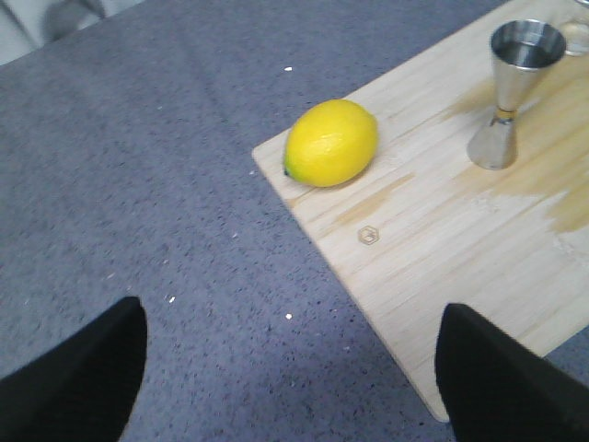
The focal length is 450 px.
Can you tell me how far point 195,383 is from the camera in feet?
1.134

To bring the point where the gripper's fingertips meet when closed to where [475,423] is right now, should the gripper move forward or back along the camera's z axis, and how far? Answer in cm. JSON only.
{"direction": "back", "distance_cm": 1.9}

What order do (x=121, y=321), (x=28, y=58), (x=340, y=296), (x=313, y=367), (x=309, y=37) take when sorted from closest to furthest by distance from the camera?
(x=121, y=321) < (x=313, y=367) < (x=340, y=296) < (x=309, y=37) < (x=28, y=58)

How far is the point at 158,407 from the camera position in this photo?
13.41 inches

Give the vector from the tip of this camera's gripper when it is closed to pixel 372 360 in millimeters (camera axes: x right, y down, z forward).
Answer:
(57, 84, 220)

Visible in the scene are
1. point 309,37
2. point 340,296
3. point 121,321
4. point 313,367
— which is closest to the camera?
point 121,321

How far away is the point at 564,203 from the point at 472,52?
183mm

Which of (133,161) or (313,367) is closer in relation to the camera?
(313,367)

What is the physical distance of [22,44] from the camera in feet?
1.898

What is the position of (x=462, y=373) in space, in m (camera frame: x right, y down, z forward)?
(0.038, 0.038, 0.103)

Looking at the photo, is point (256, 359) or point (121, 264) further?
point (121, 264)

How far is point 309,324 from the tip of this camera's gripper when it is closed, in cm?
24.8

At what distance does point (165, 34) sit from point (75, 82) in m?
0.121

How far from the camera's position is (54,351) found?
8.4 centimetres

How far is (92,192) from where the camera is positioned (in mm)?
454

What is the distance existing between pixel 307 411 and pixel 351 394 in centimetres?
3.3

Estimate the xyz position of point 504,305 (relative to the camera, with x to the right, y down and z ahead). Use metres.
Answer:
(0.152, 0.074, 0.331)

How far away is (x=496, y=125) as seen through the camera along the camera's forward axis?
0.362 m

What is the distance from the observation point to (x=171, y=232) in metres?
0.417

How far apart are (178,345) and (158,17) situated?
423 millimetres

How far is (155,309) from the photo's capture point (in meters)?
0.380

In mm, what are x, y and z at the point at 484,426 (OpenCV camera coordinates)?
(39, 46, 94)

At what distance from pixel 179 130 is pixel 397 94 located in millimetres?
227

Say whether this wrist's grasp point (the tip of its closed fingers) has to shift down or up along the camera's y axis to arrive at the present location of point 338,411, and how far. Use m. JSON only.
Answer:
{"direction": "down", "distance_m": 0.114}

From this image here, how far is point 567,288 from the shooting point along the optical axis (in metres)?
0.332

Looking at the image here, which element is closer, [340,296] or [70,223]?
[340,296]

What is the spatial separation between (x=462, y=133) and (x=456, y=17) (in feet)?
0.593
